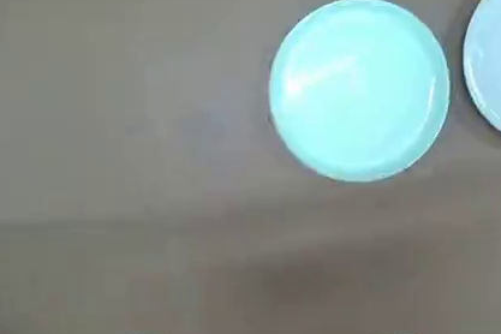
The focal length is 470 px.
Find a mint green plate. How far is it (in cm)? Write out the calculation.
Pixel: (361, 78)
Endpoints: (269, 89), (448, 89)
Size in the image = 448 - 269 = 179 px
Actual size ≈ 18.9 cm
Distance = focal length * actual size / size in the image = 470 * 18.9 / 179 = 49.6 cm
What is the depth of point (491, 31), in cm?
48.7
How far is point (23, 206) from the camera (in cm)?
50.0
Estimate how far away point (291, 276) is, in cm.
51.9
